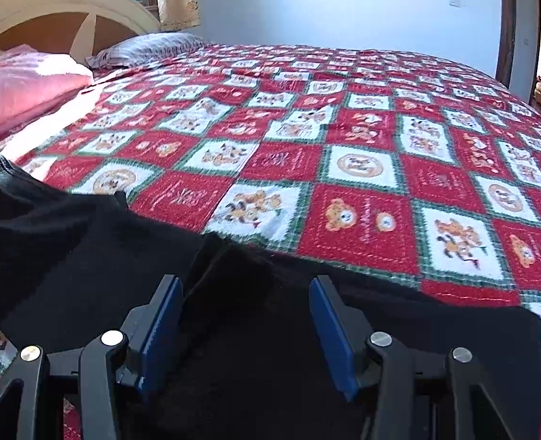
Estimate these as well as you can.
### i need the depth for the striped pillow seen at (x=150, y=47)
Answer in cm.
111.5

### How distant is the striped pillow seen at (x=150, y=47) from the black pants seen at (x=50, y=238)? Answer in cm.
128.6

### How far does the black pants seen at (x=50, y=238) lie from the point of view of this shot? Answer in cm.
19.7

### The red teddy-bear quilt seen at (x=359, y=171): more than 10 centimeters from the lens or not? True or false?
true

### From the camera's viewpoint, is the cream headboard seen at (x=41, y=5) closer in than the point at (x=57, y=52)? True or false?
true

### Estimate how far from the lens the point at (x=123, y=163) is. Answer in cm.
33.3

